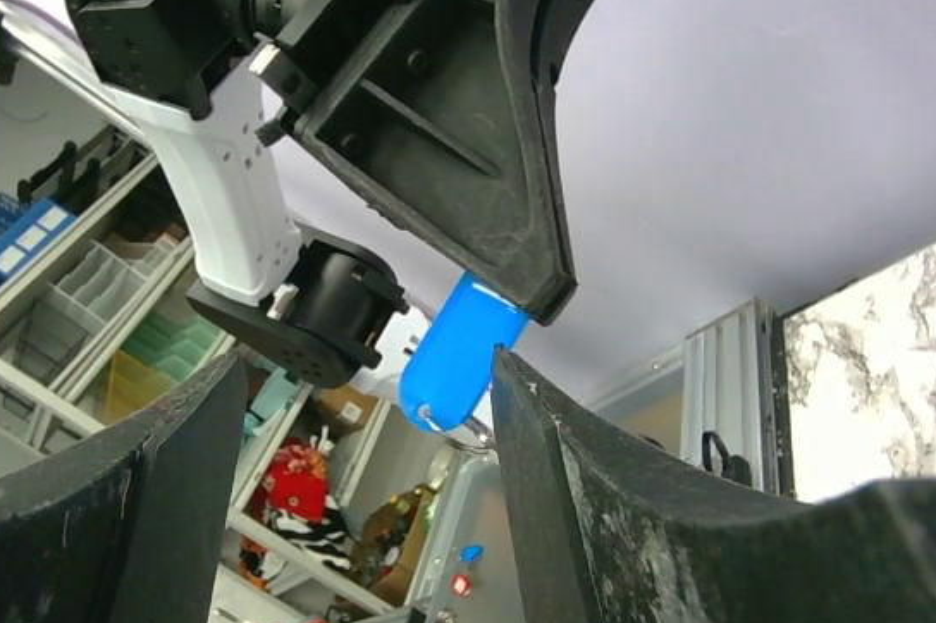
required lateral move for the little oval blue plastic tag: Right.
